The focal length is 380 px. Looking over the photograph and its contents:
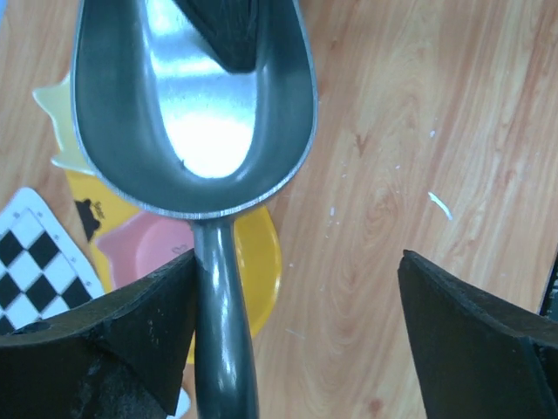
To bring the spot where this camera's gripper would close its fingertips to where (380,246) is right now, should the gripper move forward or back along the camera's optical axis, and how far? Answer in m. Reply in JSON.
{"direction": "forward", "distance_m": 0.222}

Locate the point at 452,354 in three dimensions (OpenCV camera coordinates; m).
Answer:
(0.045, 0.038, 0.095)

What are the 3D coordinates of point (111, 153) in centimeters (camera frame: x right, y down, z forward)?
(-6.0, -2.0, 13.9)

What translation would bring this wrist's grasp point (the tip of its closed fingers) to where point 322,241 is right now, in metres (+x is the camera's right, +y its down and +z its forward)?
(0.036, 0.014, 0.239)

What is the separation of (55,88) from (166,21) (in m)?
0.319

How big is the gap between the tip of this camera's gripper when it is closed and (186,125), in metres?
0.073

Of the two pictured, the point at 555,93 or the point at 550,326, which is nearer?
the point at 550,326

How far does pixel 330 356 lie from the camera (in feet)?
1.239

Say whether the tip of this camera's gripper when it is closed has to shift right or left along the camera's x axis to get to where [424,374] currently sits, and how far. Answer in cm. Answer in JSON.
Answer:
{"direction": "right", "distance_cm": 3.7}

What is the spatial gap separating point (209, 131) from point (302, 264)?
25.4cm

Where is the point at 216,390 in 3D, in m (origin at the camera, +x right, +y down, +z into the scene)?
(-0.020, 0.057, 0.120)

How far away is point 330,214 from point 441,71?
0.182m

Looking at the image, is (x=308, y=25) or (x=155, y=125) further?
(x=308, y=25)

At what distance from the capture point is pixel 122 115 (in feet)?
0.491

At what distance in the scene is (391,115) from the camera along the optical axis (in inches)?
14.82

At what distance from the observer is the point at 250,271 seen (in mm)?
377

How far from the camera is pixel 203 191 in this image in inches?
5.93

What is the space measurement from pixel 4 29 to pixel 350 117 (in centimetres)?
47.4

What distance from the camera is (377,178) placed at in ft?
1.235

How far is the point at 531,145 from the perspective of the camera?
1.112 ft

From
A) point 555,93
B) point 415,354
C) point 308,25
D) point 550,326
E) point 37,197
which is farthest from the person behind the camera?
point 37,197

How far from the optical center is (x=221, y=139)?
0.526 ft

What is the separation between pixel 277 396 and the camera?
0.390 metres

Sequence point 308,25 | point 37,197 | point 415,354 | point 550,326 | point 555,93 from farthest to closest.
point 37,197
point 308,25
point 555,93
point 415,354
point 550,326

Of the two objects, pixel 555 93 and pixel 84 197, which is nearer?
pixel 555 93

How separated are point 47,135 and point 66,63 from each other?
9.4cm

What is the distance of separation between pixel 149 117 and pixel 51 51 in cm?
44.2
